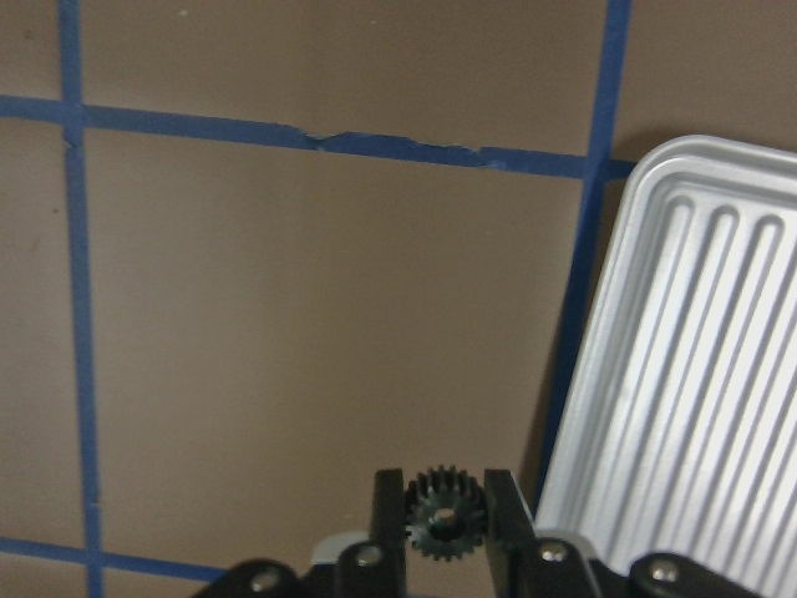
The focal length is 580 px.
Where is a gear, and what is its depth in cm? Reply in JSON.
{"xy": [443, 501], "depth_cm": 14.2}
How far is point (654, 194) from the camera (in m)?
0.251
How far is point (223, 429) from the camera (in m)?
0.298
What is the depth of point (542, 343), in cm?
27.5
